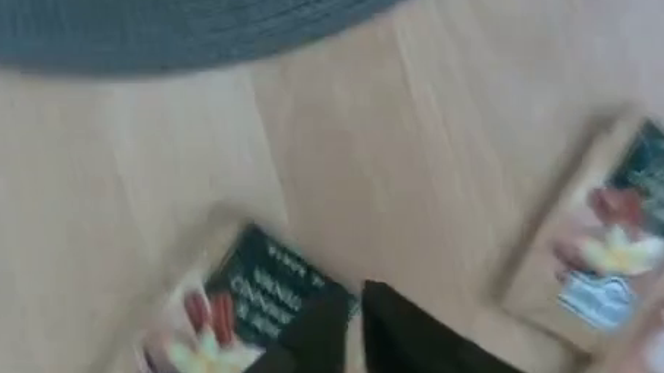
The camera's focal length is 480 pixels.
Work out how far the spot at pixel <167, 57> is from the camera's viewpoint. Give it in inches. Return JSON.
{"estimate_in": 5.2}

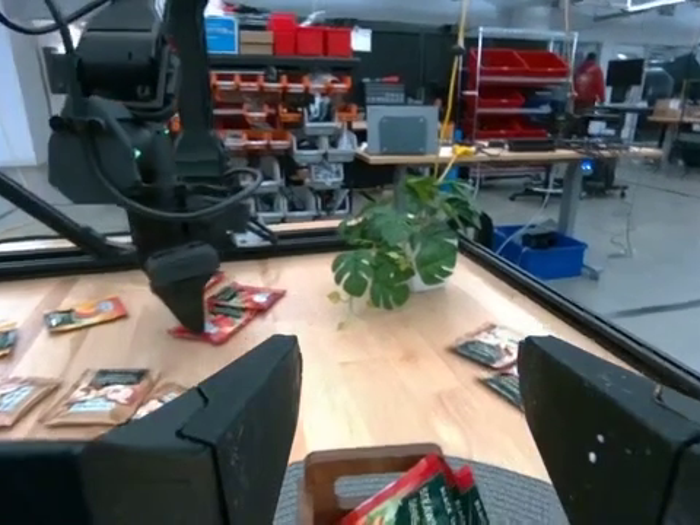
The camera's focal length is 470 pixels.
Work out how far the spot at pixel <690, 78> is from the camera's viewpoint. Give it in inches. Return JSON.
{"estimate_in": 179.1}

